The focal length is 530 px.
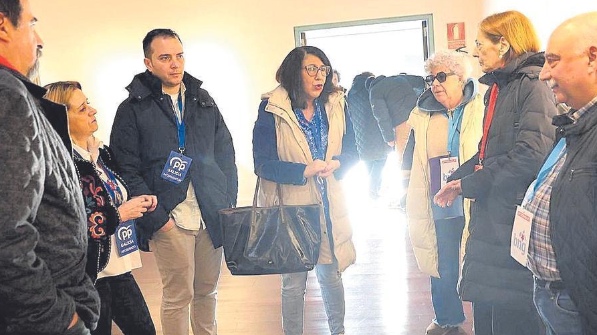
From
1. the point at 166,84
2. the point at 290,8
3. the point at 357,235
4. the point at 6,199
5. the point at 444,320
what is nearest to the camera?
the point at 6,199

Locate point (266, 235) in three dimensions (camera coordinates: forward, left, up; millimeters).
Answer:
(2338, 140, -296)

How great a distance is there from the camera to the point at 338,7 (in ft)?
21.2

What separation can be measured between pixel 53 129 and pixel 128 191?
100cm

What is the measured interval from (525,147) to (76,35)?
21.5 feet

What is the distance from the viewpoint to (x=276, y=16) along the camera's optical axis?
662 cm

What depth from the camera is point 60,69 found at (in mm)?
7159

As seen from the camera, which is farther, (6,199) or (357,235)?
(357,235)

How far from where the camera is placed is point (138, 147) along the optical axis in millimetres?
2394

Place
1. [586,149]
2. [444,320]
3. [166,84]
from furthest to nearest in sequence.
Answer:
[444,320] → [166,84] → [586,149]

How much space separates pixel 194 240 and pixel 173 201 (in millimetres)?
241

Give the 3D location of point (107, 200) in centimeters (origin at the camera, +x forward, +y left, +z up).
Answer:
(188, 67, -12)

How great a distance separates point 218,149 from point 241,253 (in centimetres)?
56

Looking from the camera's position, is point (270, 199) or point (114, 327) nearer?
point (270, 199)

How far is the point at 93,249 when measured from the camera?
1.76 m

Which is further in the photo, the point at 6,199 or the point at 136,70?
the point at 136,70

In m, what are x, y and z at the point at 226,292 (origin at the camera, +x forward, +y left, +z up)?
(4.03, 0.54, -0.94)

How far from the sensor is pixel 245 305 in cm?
374

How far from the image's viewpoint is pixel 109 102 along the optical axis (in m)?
7.19

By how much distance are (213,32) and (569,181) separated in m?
5.91

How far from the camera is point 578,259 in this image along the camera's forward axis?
1364 millimetres

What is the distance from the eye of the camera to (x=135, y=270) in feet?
15.3

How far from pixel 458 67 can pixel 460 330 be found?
1.50m
